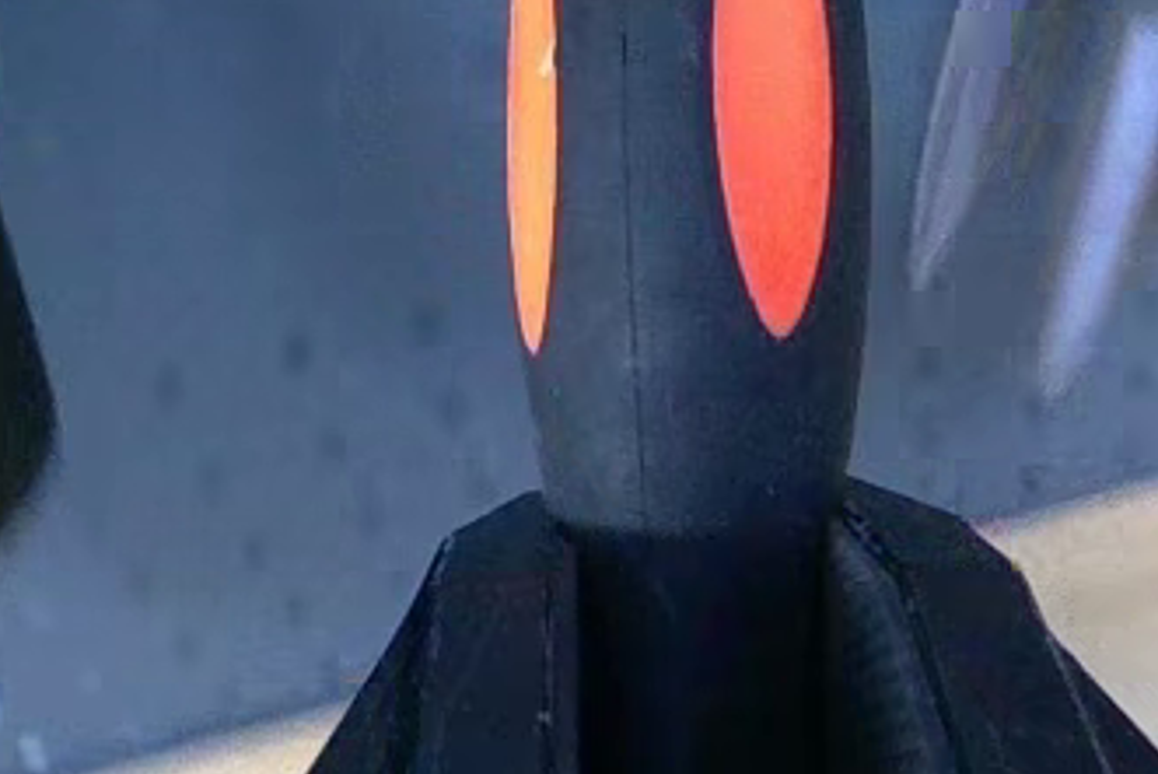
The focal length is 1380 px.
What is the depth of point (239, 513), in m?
0.311
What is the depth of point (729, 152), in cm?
8.3
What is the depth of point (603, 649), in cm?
8.5
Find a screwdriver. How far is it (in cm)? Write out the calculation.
Location: (690, 194)
Edge pixels: (544, 465), (841, 465)
Apparent size = 841 - 544 = 297 px
Physical size ~ 1.9 cm
Distance from the camera = focal length * physical size / apparent size = 1380 * 1.9 / 297 = 8.8 cm
